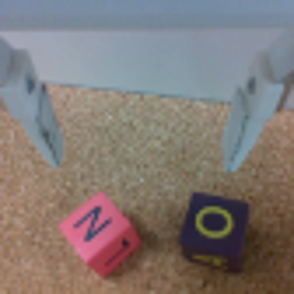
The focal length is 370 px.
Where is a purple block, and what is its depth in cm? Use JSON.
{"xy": [215, 232], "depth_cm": 21.2}
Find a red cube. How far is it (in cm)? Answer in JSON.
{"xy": [103, 236], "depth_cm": 22.2}
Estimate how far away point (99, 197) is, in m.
0.237
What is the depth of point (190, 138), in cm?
29.2
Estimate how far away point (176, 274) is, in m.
0.236
